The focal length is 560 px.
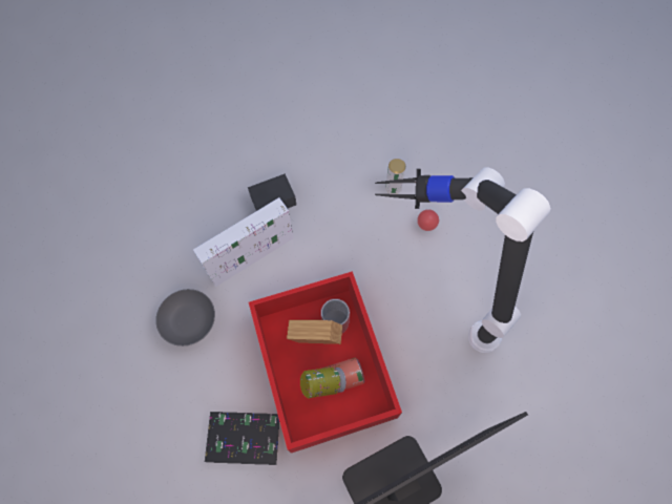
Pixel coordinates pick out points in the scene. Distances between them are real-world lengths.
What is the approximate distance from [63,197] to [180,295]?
21.46 inches

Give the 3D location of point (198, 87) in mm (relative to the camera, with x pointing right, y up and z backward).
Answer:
(-483, 579, -1967)

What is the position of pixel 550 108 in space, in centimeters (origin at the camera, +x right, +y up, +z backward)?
(73.2, 48.8, -191.9)

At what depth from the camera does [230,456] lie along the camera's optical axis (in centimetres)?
146.6

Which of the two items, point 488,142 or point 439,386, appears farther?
point 488,142

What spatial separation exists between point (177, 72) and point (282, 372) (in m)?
1.145

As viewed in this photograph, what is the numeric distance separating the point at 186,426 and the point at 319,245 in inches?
25.38

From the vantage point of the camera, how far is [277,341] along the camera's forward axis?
160.0 cm

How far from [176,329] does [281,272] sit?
346 millimetres

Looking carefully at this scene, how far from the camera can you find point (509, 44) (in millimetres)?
2032

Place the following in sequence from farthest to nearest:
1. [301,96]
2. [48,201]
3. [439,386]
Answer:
[301,96] → [48,201] → [439,386]

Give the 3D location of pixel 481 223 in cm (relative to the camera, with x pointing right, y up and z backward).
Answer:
(45.2, 9.0, -174.9)

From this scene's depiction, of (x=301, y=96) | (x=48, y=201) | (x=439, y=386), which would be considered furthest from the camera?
(x=301, y=96)

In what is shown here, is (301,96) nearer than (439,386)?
No

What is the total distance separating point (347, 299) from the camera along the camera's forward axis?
1649mm

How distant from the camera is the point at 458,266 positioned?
5.552ft

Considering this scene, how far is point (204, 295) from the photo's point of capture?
162.1 cm

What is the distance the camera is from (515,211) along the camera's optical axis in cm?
100.9

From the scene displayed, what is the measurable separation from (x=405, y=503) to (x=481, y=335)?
0.479m

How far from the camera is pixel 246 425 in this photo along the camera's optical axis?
149.6 centimetres

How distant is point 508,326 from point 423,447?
0.399m

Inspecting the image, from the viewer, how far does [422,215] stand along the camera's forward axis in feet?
5.557
